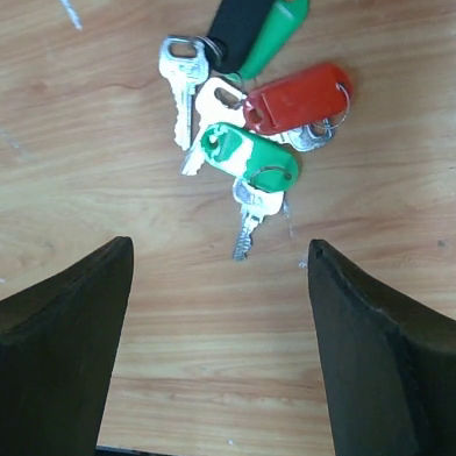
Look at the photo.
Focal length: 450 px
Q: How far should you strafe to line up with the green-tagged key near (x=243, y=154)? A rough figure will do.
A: 1 cm right
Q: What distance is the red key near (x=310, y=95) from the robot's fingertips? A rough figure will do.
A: 8 cm
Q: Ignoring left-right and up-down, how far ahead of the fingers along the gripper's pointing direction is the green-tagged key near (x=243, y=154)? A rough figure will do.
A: 7 cm
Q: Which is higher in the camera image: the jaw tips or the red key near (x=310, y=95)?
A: the red key near (x=310, y=95)
